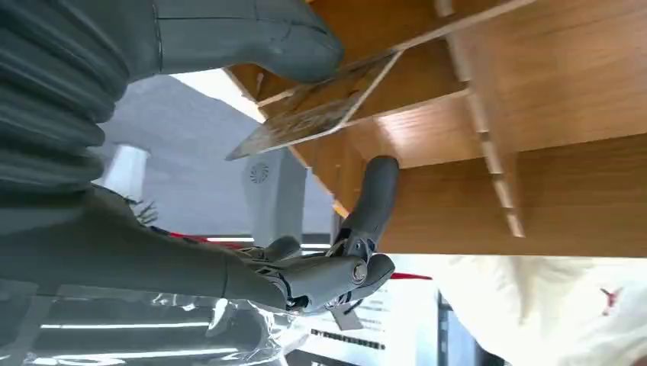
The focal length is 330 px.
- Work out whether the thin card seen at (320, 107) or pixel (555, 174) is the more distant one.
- Pixel (555, 174)
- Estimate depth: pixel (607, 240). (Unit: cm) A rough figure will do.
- 16 centimeters
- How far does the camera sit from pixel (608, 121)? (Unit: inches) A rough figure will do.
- 7 inches
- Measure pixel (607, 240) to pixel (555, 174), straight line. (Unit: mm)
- 41 millimeters
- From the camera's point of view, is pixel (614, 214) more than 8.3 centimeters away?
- Yep
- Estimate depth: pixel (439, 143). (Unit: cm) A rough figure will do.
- 21 centimeters
